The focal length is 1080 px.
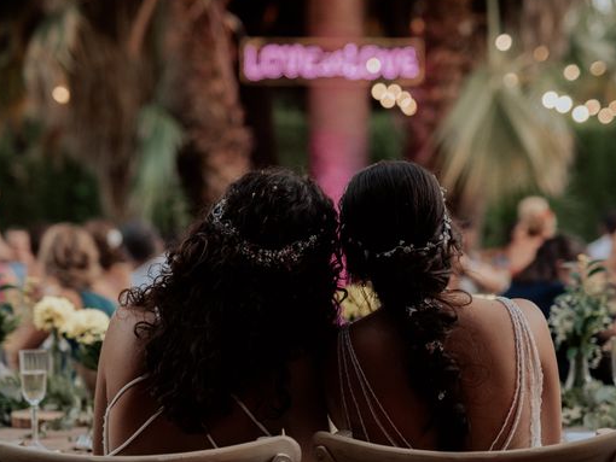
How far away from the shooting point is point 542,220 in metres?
6.92

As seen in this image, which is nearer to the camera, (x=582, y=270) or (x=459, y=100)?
(x=582, y=270)

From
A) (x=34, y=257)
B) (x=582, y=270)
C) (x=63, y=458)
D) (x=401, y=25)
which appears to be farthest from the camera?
(x=401, y=25)

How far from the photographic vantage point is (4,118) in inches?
328

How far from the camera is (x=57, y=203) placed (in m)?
13.7

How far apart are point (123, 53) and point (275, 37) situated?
1.28 m

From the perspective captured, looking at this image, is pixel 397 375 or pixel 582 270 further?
pixel 582 270

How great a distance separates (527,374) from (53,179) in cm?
1194

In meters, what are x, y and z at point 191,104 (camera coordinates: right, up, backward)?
(-0.86, 0.93, -7.96)

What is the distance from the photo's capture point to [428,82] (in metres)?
8.10

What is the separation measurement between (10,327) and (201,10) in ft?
15.0

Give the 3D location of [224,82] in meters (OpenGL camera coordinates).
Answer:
(-0.62, 1.09, -7.95)

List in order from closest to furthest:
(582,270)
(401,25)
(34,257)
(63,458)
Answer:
(63,458) → (582,270) → (34,257) → (401,25)

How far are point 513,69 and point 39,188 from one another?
770 cm

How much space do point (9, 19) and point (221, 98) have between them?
5.38 feet

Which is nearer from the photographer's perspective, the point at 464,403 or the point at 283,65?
the point at 464,403

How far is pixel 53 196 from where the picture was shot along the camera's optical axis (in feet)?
45.1

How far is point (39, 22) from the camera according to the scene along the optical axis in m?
7.96

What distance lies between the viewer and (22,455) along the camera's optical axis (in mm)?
2107

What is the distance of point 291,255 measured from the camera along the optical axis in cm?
243

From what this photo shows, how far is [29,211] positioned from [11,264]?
6590 mm

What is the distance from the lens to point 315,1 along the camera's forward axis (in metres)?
8.27

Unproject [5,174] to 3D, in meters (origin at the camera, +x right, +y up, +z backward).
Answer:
(-3.80, 0.71, -13.61)
